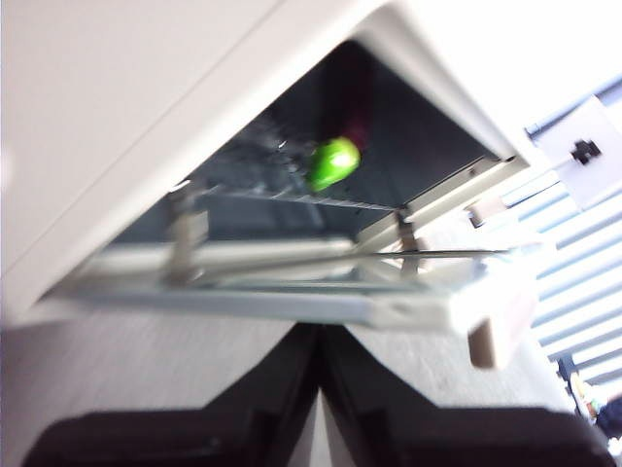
Question: The spot at x=474, y=383 is it farther from camera than the spot at x=461, y=303?
Answer: yes

Question: Give the depth of the spot at x=386, y=238 relative to the camera.
Answer: 40.5 centimeters

Question: What's the camera depth reading for the spot at x=164, y=110?
Answer: 11.6 centimeters

Question: I'd like the distance from the camera to the spot at x=337, y=224.
Answer: 40.1 centimeters

Question: What's the spatial distance between the spot at x=386, y=238 and the spot at x=474, y=383?
Answer: 29.6 centimeters

Question: I'd like to know which is nearer the camera: the spot at x=159, y=274 or the spot at x=259, y=82.
Answer: the spot at x=259, y=82

